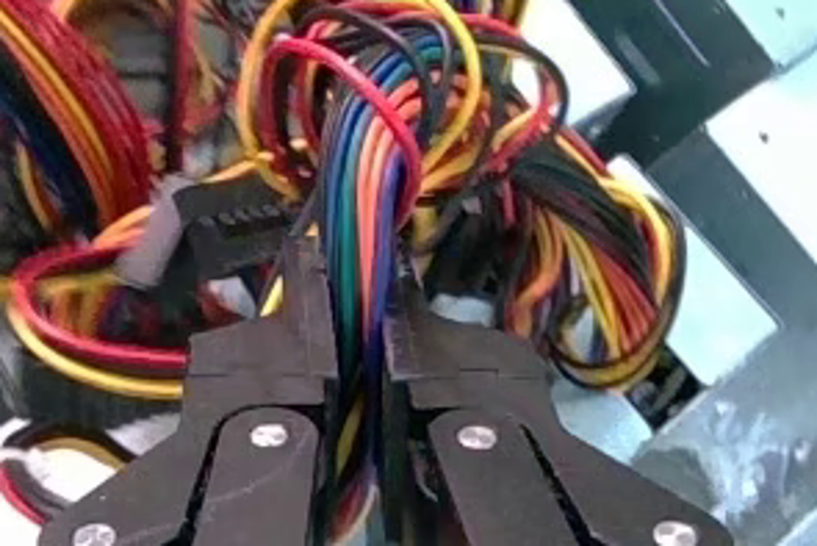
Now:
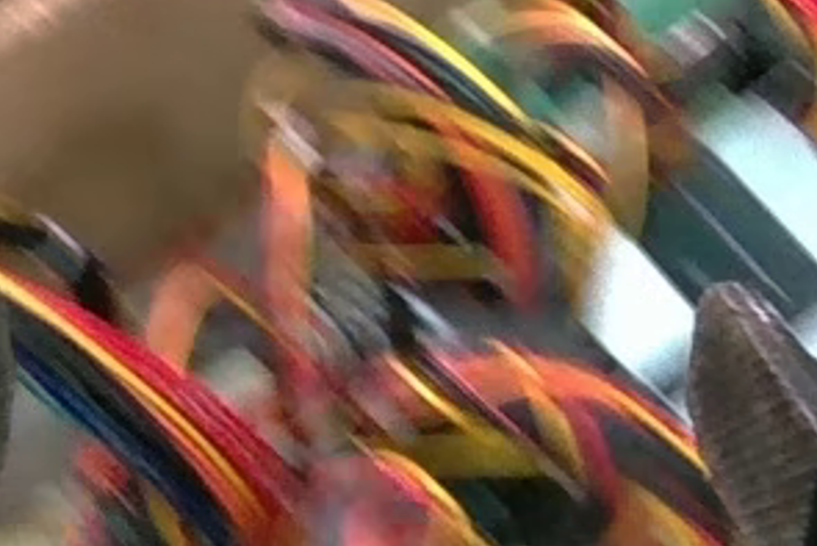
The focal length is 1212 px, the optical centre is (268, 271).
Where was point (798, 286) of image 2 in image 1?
[731, 68]
